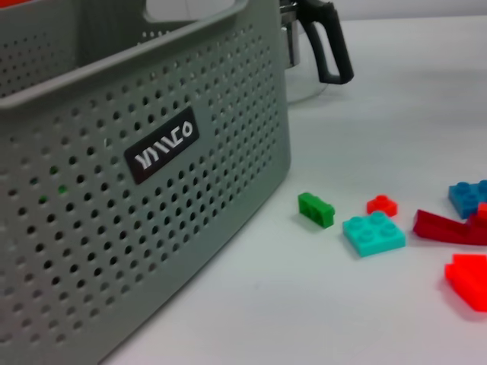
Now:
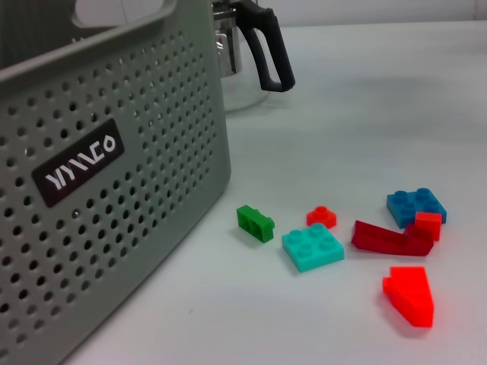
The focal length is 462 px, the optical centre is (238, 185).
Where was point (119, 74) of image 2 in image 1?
[197, 65]
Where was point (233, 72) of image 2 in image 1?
[292, 65]
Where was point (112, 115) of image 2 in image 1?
[190, 103]
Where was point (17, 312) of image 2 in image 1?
[108, 277]
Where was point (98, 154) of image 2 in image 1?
[178, 138]
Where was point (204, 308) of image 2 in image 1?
[268, 285]
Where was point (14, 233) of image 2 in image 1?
[108, 205]
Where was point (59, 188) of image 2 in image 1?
[145, 167]
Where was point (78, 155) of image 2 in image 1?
[162, 139]
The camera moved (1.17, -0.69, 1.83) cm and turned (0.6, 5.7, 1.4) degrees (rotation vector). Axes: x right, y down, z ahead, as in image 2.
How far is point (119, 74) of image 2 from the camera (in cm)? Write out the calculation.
In image 1: (197, 65)
Lens distortion: small
With the camera's turn undone = (197, 65) rotated by (-0.6, -5.7, -1.4) degrees = (147, 70)
Disparity in x = 147 - 119 = 28 px
Pixels from centre = 147 - 238 = -91 px
Depth = (focal length * move right - pixels from centre * move ahead) / disparity = (462 * 1.17 - (-91) * 1.83) / 28 = (540.54 - (-166.53)) / 28 = 707.07 / 28 = 25.3 cm
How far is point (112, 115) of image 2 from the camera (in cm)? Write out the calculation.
In image 1: (190, 103)
Lens distortion: small
With the camera's turn undone = (190, 103) rotated by (-0.6, -5.7, -1.4) degrees = (141, 109)
Disparity in x = 141 - 112 = 29 px
Pixels from centre = 141 - 238 = -97 px
Depth = (focal length * move right - pixels from centre * move ahead) / disparity = (462 * 1.17 - (-97) * 1.83) / 29 = (540.54 - (-177.51)) / 29 = 718.05 / 29 = 24.8 cm
